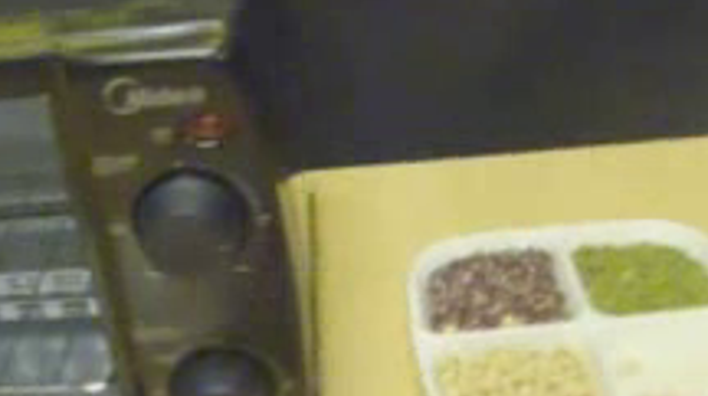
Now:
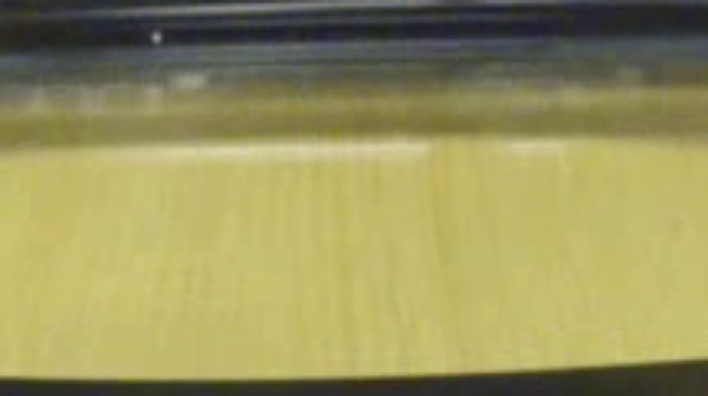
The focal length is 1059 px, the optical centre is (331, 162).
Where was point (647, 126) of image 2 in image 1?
out of view
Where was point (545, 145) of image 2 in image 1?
out of view
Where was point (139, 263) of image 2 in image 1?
out of view
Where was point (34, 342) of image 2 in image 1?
out of view
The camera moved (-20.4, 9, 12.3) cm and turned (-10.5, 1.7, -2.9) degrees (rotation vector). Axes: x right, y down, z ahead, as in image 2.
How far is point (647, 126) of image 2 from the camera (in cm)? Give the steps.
In image 1: out of view, so can't triangulate
Depth ≈ 27.3 cm
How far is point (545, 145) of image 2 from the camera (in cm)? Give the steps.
In image 1: out of view, so can't triangulate
Depth ≈ 26.7 cm
